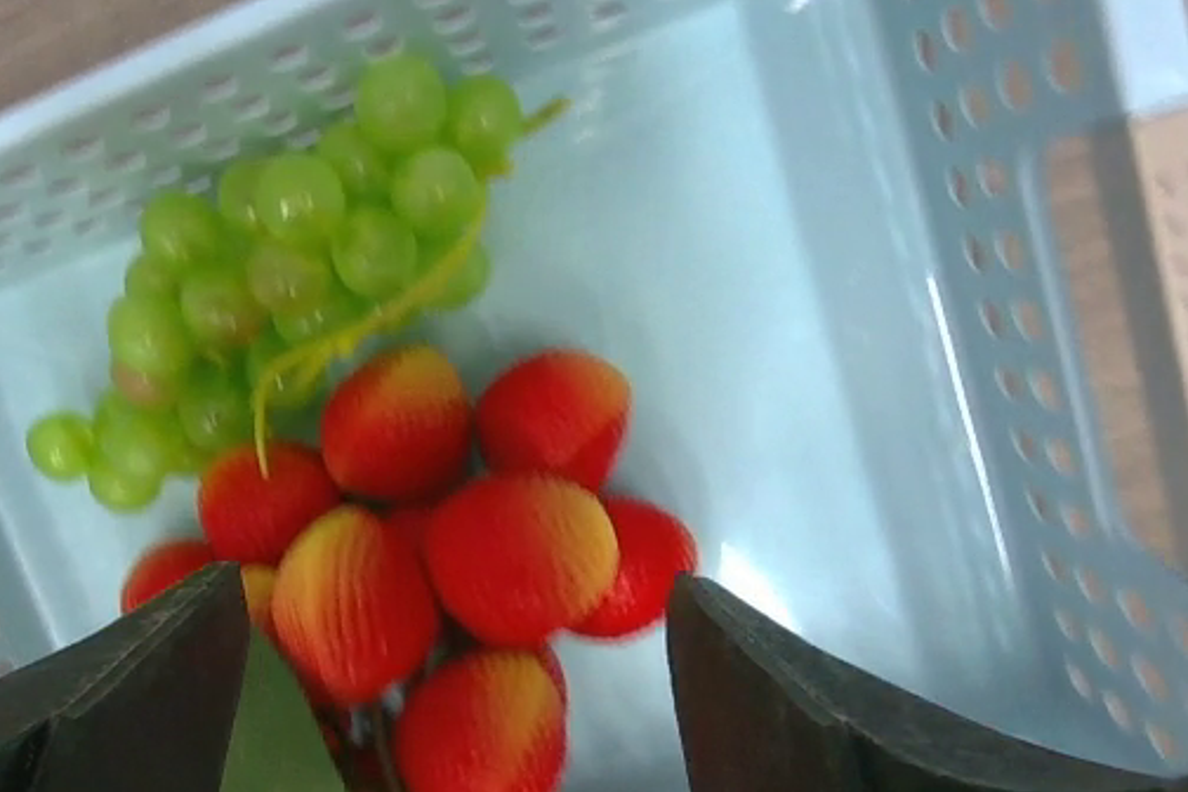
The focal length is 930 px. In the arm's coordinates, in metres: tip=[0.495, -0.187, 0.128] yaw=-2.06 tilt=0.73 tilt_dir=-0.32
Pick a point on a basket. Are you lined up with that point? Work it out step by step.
Basket: at (788, 210)
Spot straight below the gripper: (483, 535)
Offset right in the picture ~ 0.065 m
Offset up in the picture ~ 0.070 m
Picture right, in the arm's axes = (cos(yaw), sin(yaw)) = (cos(-2.06), sin(-2.06)) = (-0.470, -0.883)
Picture up, in the arm's axes = (-sin(yaw), cos(yaw)) = (0.883, -0.470)
Move = offset right * picture right + offset up * picture up = 0.065 * (-0.470, -0.883) + 0.070 * (0.883, -0.470) = (0.031, -0.090) m
Goal = tip + move = (0.495, -0.187) + (0.031, -0.090) = (0.526, -0.277) m
Distance to move = sqrt(0.031**2 + (-0.090)**2) = 0.095 m
Lined up (within 0.02 m)? 0.095 >= 0.02, so no
